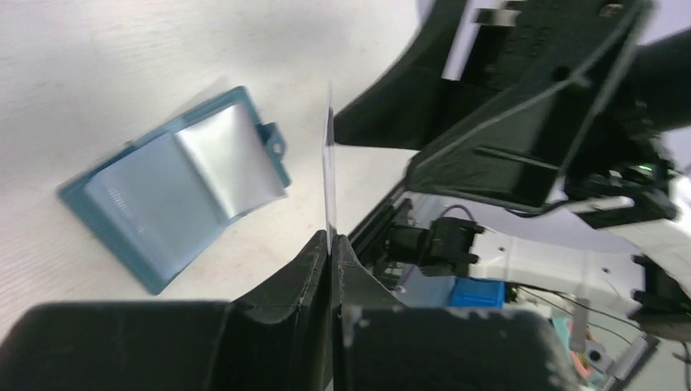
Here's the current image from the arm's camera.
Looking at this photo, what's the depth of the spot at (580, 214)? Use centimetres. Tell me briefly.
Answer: Around 27.6 cm.
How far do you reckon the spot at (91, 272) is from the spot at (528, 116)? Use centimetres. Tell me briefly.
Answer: approx 28.5 cm
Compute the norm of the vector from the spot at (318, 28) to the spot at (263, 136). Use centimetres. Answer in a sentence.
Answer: It comes to 19.1 cm.
